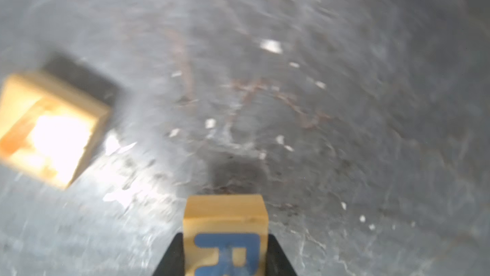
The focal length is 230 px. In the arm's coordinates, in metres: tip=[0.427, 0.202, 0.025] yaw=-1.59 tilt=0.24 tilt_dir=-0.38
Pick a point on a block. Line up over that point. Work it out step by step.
Block: at (225, 221)
Where the gripper would land: (230, 244)
Gap right in the picture ≈ -0.002 m
Gap up in the picture ≈ 0.018 m
Picture right, in the arm's axes = (cos(yaw), sin(yaw)) = (cos(-1.59), sin(-1.59)) = (-0.019, -1.000)
Picture up, in the arm's axes = (-sin(yaw), cos(yaw)) = (1.000, -0.019)
Move = gap right · picture right + gap up · picture up = -0.002 · (-0.019, -1.000) + 0.018 · (1.000, -0.019) = (0.018, 0.002) m
Goal = tip + move = (0.427, 0.202) + (0.018, 0.002) = (0.445, 0.204) m
Distance to move = √(0.018² + 0.002²) = 0.018 m
Lined up before the move (within 0.02 m)? 0.018 < 0.02, so yes
